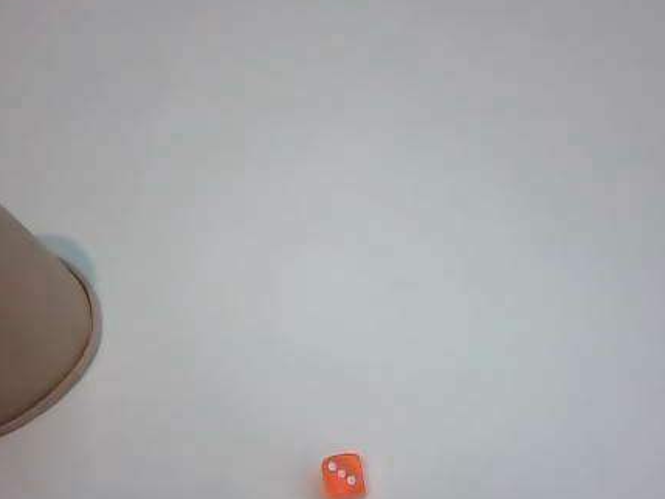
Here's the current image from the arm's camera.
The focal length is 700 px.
How far is the spot at (275, 165) to the spot at (408, 459)?
1: 56.0 centimeters
2: 27.0 centimeters
3: 13.0 centimeters
3
The spot at (275, 165) is how far from the camera?
1: 28.6 centimeters
2: 17.0 centimeters
1
Depth reading at the spot at (50, 118)?
1: 14.2 centimeters
2: 31.1 centimeters
2
how far away is the spot at (287, 351) from the spot at (50, 118)
1: 54.8 centimeters
2: 15.8 centimeters
3: 36.2 centimeters
4: 23.9 centimeters
2
